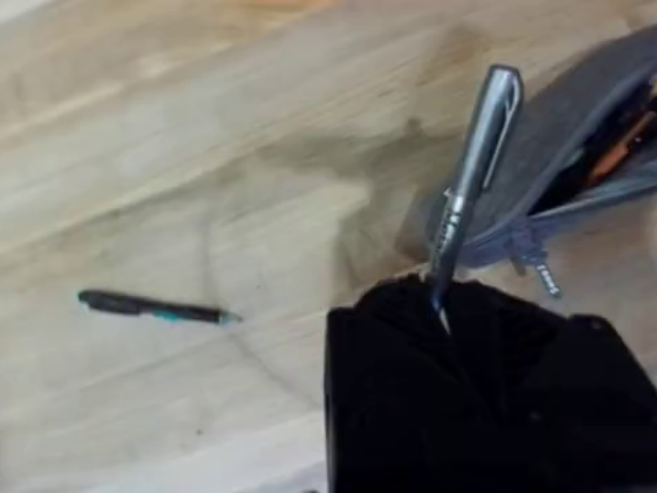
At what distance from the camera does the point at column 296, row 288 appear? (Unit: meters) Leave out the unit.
0.436

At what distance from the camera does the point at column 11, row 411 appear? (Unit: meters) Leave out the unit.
0.457

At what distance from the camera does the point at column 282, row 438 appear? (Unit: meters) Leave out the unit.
0.447

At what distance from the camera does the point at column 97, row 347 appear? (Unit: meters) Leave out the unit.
0.448

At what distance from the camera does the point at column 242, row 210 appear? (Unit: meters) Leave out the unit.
0.433

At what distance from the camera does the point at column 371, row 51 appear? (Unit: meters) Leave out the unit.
0.419

